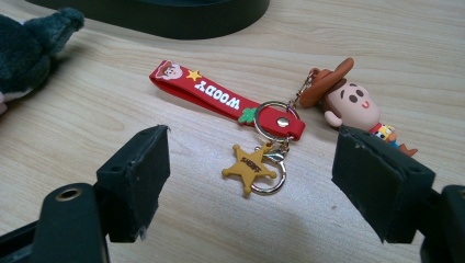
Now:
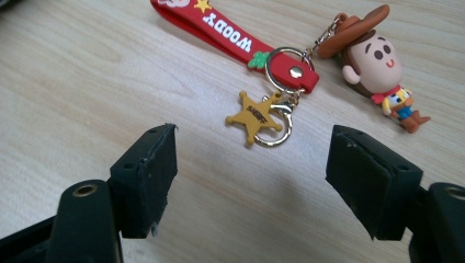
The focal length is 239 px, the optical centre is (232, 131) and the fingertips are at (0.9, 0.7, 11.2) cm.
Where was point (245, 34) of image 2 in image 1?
[233, 95]
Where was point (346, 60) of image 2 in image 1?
[326, 107]
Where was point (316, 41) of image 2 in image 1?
[297, 93]
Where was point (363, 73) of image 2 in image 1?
[343, 115]
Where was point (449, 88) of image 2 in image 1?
[429, 120]
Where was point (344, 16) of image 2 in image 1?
[317, 70]
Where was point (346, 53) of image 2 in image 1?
[324, 100]
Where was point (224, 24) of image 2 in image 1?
[213, 89]
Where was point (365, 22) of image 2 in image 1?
[336, 73]
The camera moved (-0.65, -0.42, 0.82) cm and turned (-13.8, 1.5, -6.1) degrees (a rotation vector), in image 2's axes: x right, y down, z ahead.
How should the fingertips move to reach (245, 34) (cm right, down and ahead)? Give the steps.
In image 1: (233, 95)
Lens distortion: small
With the camera's turn undone = (233, 95) rotated by (13.8, -1.5, 6.1) degrees = (234, 33)
Disparity in x = 234 - 245 = -11 px
Pixels from centre = 234 - 232 = 2 px
Depth = (focal length × move right - pixels from centre × move ahead) / disparity = (239 × (-0.65) - 2 × 0.82) / (-11) = (-155.35 - 1.64) / (-11) = -156.99 / (-11) = 14.3 cm
Right of the camera = (x - centre x) × depth / focal length = (245 - 232) × 14.3 / 239 = 0.8 cm
Down from the camera = (y - centre y) × depth / focal length = (34 - 131) × 14.3 / 239 = -5.8 cm
From the fingertips = (right, down, depth) - fingertips = (0.8, -5.8, 14.3) - (0.9, 0.7, 11.2) = (-0.1, -6.5, 3.1) cm
Between the fingers? no
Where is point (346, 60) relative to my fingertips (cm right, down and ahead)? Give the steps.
In image 1: (326, 107)
Lens distortion: small
With the camera's turn undone = (326, 107) rotated by (13.8, -1.5, 6.1) degrees = (329, 57)
Disparity in x = 329 - 346 = -17 px
Pixels from centre = 329 - 232 = 97 px
Depth = (focal length × move right - pixels from centre × move ahead) / disparity = (239 × (-0.65) - 97 × 0.82) / (-17) = (-155.35 - 79.54) / (-17) = -234.89 / (-17) = 13.8 cm
Right of the camera = (x - centre x) × depth / focal length = (346 - 232) × 13.8 / 239 = 6.6 cm
Down from the camera = (y - centre y) × depth / focal length = (60 - 131) × 13.8 / 239 = -4.1 cm
From the fingertips = (right, down, depth) - fingertips = (6.6, -4.1, 13.8) - (0.9, 0.7, 11.2) = (5.7, -4.8, 2.6) cm
Between the fingers? no
